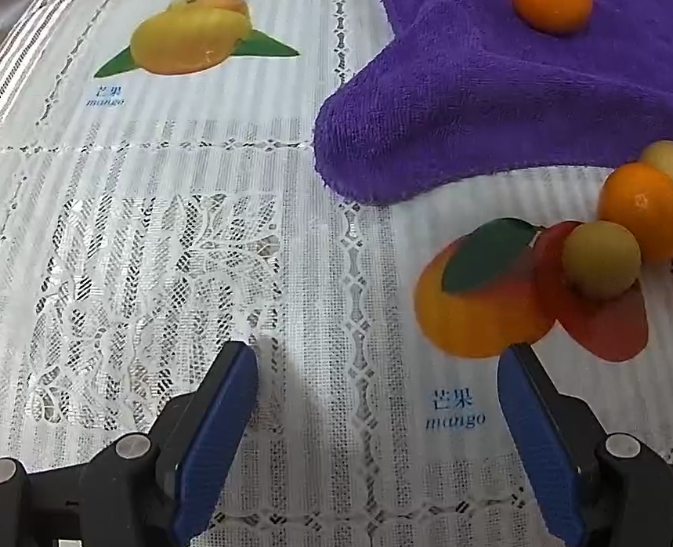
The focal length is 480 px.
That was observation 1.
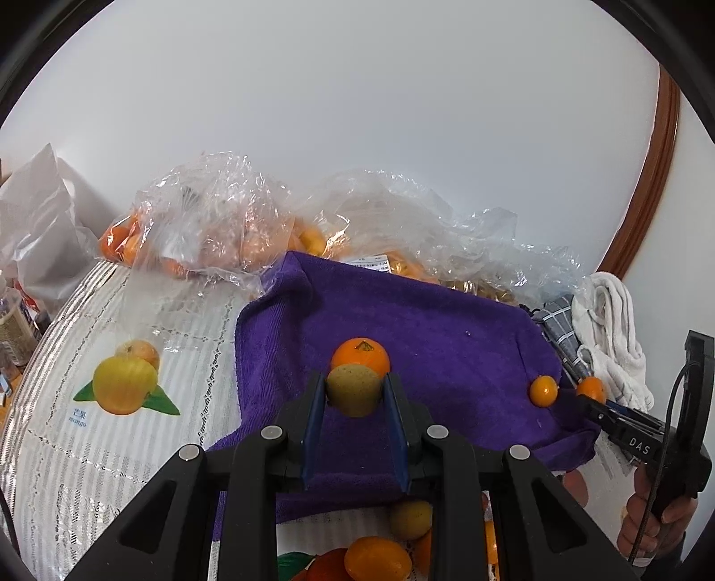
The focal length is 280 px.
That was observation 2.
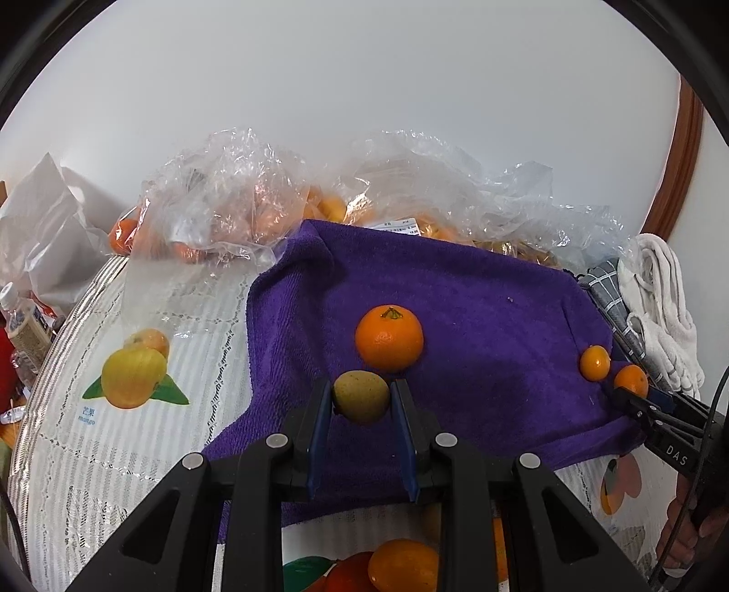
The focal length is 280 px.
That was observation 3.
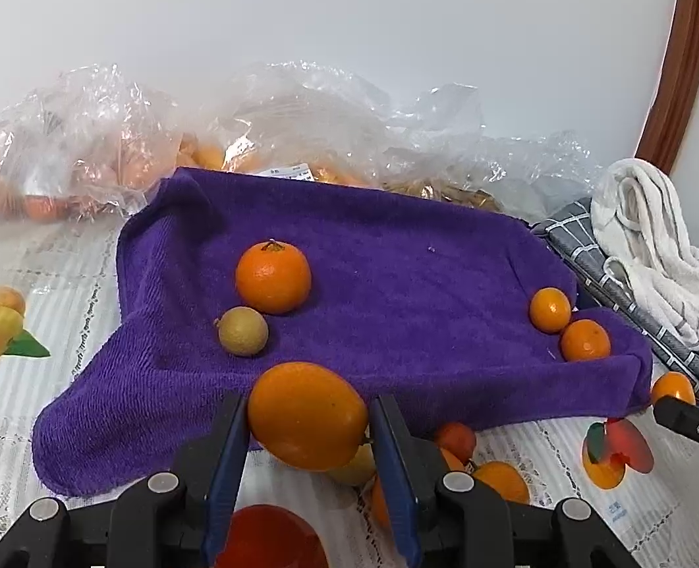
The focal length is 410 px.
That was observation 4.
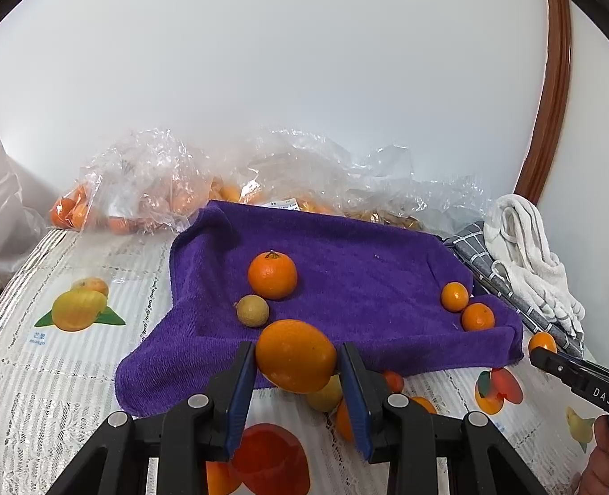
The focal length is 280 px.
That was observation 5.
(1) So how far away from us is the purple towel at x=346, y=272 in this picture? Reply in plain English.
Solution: The distance between the lens and the purple towel at x=346, y=272 is 30.2 centimeters.
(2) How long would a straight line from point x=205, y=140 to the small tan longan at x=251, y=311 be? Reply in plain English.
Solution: The straight-line distance between point x=205, y=140 and the small tan longan at x=251, y=311 is 30.0 centimeters.
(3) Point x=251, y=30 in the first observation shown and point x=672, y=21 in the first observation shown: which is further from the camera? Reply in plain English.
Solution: From the camera's viewpoint, the farther of point x=251, y=30 in the first observation shown and point x=672, y=21 in the first observation shown is point x=672, y=21 in the first observation shown.
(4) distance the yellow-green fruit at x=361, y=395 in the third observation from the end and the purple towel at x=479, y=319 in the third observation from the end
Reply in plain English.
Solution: Between the yellow-green fruit at x=361, y=395 in the third observation from the end and the purple towel at x=479, y=319 in the third observation from the end, the distance is 16.6 centimeters.
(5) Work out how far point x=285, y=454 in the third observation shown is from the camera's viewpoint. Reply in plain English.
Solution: The camera is separated from point x=285, y=454 in the third observation shown by 7.2 centimeters.
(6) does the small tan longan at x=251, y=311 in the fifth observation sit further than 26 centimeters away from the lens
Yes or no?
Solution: No.
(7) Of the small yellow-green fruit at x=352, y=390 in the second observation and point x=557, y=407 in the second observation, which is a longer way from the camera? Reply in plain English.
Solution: Between the small yellow-green fruit at x=352, y=390 in the second observation and point x=557, y=407 in the second observation, the object deeper in the scene is point x=557, y=407 in the second observation.
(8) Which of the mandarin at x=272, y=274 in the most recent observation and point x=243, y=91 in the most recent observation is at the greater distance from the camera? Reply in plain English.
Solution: Of the mandarin at x=272, y=274 in the most recent observation and point x=243, y=91 in the most recent observation, the camera is farther from point x=243, y=91 in the most recent observation.
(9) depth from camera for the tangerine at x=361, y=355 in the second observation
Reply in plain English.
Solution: The tangerine at x=361, y=355 in the second observation sits 18.3 centimeters from the camera.
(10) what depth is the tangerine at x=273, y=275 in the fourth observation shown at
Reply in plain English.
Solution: The camera is separated from the tangerine at x=273, y=275 in the fourth observation shown by 21.1 centimeters.
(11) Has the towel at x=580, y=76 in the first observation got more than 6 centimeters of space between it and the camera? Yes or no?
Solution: Yes.
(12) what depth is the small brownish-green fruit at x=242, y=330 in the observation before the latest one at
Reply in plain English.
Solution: The camera's distance to the small brownish-green fruit at x=242, y=330 in the observation before the latest one comes out to 18.6 centimeters.
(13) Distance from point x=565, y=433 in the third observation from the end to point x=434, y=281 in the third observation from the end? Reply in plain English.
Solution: The Euclidean distance from point x=434, y=281 in the third observation from the end to point x=565, y=433 in the third observation from the end measures 18.2 centimeters.
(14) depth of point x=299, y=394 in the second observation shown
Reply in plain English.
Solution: Point x=299, y=394 in the second observation shown sits 16.6 centimeters from the camera.
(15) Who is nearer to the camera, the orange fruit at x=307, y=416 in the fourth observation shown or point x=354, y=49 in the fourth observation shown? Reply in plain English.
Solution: Looking at the orange fruit at x=307, y=416 in the fourth observation shown and point x=354, y=49 in the fourth observation shown, what sits nearer the lens is the orange fruit at x=307, y=416 in the fourth observation shown.
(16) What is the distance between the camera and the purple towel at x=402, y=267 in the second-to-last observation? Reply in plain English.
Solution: Relative to the camera, the purple towel at x=402, y=267 in the second-to-last observation sits at a depth of 31.1 centimeters.
